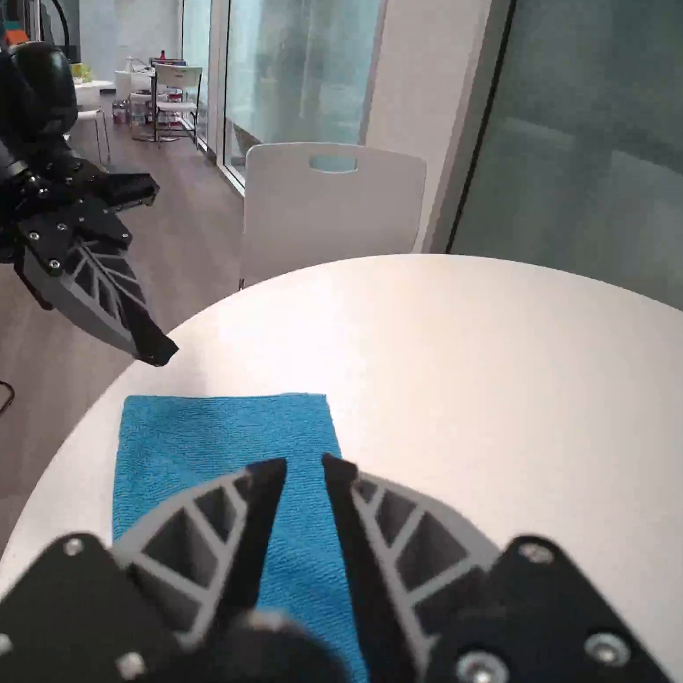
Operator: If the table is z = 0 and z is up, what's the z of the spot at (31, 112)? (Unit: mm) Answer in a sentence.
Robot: It's 191mm up.
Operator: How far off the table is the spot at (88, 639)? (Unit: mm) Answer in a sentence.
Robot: It's 152mm up.
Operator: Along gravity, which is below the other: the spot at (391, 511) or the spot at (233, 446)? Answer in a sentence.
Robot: The spot at (233, 446) is lower.
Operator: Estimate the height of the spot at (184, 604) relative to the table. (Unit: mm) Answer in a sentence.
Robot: It's 146mm up.
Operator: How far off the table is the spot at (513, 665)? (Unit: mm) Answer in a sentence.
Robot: Its height is 160mm.
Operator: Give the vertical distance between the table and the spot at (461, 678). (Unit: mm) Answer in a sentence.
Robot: It's 159mm up.
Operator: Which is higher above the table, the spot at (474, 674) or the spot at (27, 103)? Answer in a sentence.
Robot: It's the spot at (27, 103).
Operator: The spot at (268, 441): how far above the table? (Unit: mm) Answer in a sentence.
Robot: It's 0mm up.
